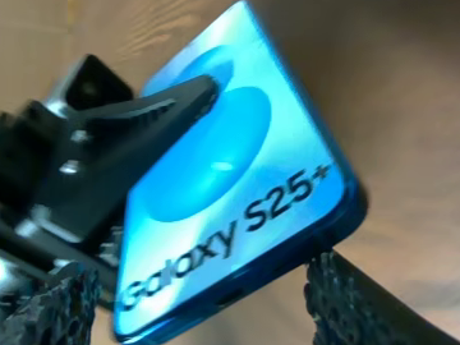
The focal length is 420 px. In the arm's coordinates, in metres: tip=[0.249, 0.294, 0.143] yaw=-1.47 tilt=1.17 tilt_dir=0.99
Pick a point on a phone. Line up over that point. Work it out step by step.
Phone: pixel (248, 199)
Going straight down, the gripper lands at: (228, 288)
Gap right in the picture ≈ -0.004 m
Gap up in the picture ≈ 0.021 m
Picture right, in the arm's axes = (cos(yaw), sin(yaw)) = (cos(-1.47), sin(-1.47)) = (0.101, -0.995)
Picture up, in the arm's axes = (-sin(yaw), cos(yaw)) = (0.995, 0.101)
Move = gap right × picture right + gap up × picture up = -0.004 × (0.101, -0.995) + 0.021 × (0.995, 0.101) = (0.020, 0.006) m
New position = tip + move = (0.249, 0.294) + (0.020, 0.006) = (0.269, 0.300) m
Distance to move = √(0.020² + 0.006²) = 0.021 m
Lined up to begin with (within 0.02 m)? 0.021 ≥ 0.02, so no
